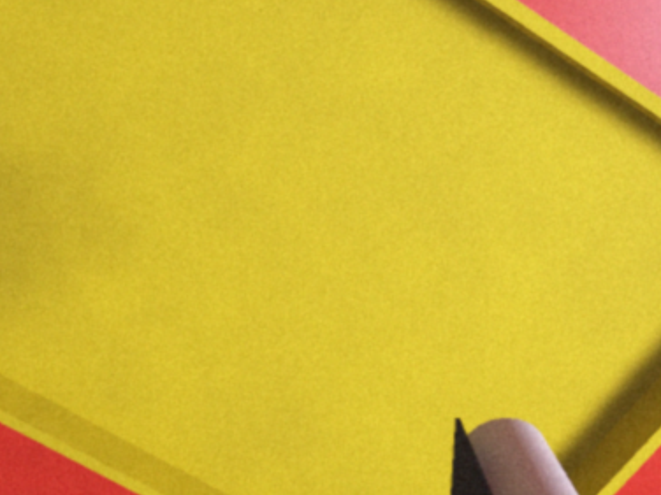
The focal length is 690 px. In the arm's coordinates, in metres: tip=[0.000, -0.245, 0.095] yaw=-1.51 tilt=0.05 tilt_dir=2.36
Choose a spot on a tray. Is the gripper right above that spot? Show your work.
Tray: at (250, 183)
Going straight down, the gripper lands at: (263, 216)
Gap right in the image ≈ -0.003 m
Gap up in the image ≈ 0.010 m
Image right, in the arm's axes = (cos(yaw), sin(yaw)) = (cos(-1.51), sin(-1.51)) = (0.061, -0.998)
Image up, in the arm's axes = (-sin(yaw), cos(yaw)) = (0.998, 0.061)
Move = gap right × image right + gap up × image up = -0.003 × (0.061, -0.998) + 0.010 × (0.998, 0.061) = (0.010, 0.004) m
Target = tip + move = (0.000, -0.245) + (0.010, 0.004) = (0.010, -0.241) m
Length of the move = √(0.010² + 0.004²) = 0.011 m
Lined up (within 0.02 m)? 0.011 < 0.02, so yes
